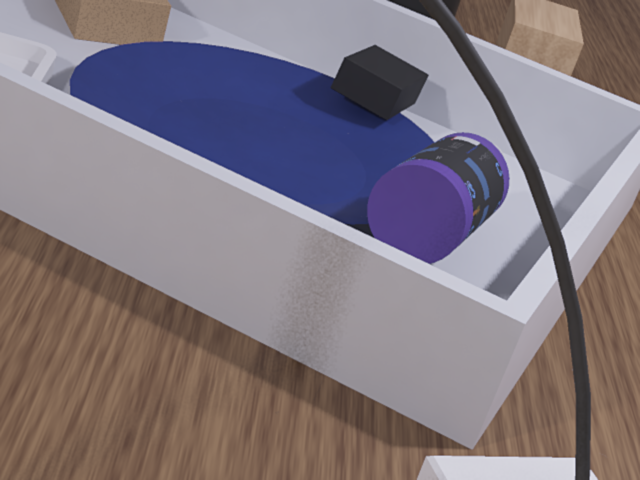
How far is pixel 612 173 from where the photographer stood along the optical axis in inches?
30.99

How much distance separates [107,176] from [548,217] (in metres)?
0.285

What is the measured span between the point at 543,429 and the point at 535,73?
37.0cm

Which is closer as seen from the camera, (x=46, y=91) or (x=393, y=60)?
(x=46, y=91)

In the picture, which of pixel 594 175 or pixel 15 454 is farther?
pixel 594 175

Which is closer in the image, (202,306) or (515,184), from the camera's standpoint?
(202,306)

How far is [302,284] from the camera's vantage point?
624 millimetres

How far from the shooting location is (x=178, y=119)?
84.4cm

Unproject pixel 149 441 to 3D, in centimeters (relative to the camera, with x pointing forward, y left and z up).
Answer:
(55.1, 7.5, -8.8)

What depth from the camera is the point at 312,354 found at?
0.635 meters

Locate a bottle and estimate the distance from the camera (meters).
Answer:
[439,196], 0.683 meters

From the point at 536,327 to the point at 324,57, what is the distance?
0.423 m

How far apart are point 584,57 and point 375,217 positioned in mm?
649

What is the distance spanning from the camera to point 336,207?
78.7cm

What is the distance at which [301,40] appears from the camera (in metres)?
1.011

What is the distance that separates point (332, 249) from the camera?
61.0 cm

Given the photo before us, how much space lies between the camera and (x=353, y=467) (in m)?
0.576

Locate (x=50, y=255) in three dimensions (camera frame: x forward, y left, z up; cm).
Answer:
(66.2, 14.2, -0.8)
